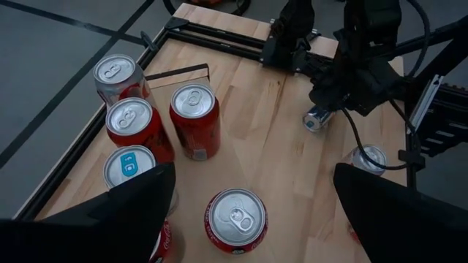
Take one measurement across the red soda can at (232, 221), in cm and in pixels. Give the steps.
Physical size ≈ 6.1 cm
Endpoints: (204, 221), (268, 221)
Size in the image = 268 − 204 = 64 px
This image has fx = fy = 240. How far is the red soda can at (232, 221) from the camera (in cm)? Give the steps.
Distance = focal length × physical size ÷ size in the image = 240 × 6.1 ÷ 64 = 22.9 cm
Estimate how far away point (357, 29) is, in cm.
36.8
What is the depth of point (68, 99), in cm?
161.7
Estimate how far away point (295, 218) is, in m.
0.487
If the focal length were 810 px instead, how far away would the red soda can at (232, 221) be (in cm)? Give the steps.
Distance = focal length × physical size ÷ size in the image = 810 × 6.1 ÷ 64 = 77.2 cm
